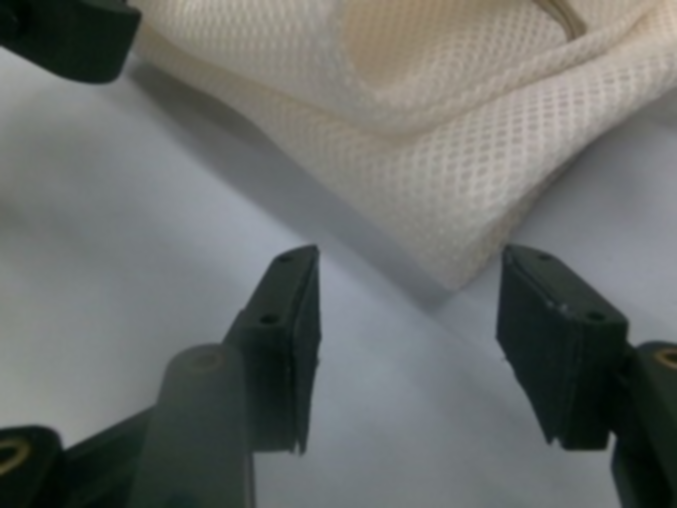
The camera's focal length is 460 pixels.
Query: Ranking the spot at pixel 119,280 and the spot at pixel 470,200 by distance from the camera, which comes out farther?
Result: spot at pixel 119,280
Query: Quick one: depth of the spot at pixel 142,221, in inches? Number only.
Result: 6.9
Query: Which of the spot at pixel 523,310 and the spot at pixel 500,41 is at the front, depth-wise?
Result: spot at pixel 523,310
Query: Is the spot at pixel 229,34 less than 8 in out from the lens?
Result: yes
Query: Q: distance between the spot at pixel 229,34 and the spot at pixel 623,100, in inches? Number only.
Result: 4.6
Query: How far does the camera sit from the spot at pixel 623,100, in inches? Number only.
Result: 5.1
